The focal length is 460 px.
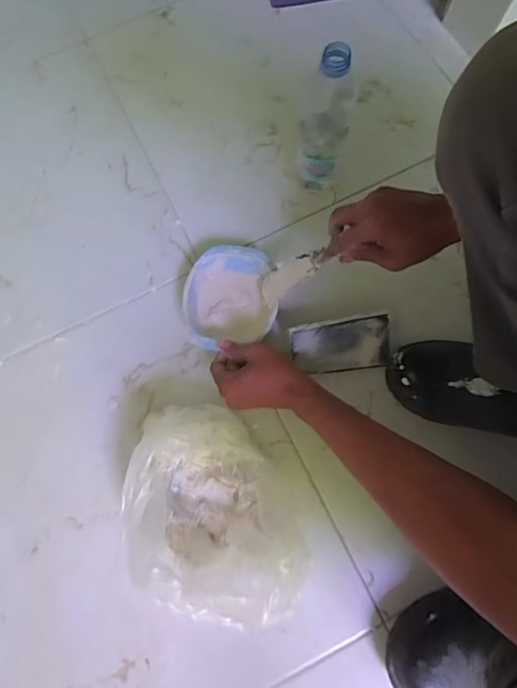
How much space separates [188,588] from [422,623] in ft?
0.828

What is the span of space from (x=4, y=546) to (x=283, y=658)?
35.7 cm

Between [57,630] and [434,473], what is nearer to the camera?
[434,473]

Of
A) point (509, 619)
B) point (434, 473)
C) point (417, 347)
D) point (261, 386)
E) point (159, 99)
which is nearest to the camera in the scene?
point (509, 619)

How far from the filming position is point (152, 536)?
521mm

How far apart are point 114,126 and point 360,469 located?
2.100 ft

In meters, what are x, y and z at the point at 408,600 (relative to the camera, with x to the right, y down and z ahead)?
(0.172, 0.292, 0.588)

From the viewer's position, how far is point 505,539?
35.7 centimetres

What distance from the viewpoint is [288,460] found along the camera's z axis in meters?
0.608

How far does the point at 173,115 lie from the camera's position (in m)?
0.712

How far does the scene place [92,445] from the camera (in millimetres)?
622

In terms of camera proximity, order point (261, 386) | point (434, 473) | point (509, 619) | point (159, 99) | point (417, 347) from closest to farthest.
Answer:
point (509, 619)
point (434, 473)
point (261, 386)
point (417, 347)
point (159, 99)

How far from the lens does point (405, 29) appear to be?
2.429ft

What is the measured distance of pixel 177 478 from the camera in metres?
0.600

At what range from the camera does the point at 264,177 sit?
69.0cm

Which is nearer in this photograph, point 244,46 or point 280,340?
point 280,340

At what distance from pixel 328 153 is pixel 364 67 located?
9.97 inches

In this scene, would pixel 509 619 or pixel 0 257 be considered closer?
pixel 509 619

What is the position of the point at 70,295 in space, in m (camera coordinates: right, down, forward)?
(-0.279, -0.078, 0.653)

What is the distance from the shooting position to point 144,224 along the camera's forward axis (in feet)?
2.211

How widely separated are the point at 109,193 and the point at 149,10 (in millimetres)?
374

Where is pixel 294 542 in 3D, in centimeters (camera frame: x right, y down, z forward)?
(3.7, 21.3, 54.2)

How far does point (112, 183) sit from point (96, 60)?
0.840 ft
